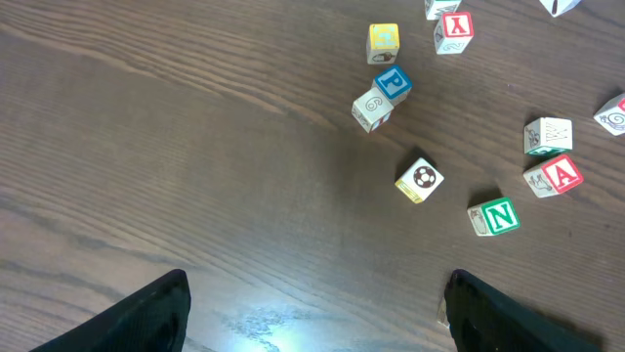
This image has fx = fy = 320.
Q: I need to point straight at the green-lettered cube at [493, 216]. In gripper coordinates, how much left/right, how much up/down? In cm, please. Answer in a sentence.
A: The gripper should go 16.6 cm to the right and 8.9 cm down.
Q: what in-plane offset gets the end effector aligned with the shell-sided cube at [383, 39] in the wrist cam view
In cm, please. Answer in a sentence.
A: Move 7.2 cm to the right and 5.5 cm up to align with the shell-sided cube at [383, 39].
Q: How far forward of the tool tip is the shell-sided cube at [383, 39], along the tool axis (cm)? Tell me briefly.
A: It's 29.1 cm.
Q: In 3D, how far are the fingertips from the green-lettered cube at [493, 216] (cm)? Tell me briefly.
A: 25.7 cm from the fingertips.
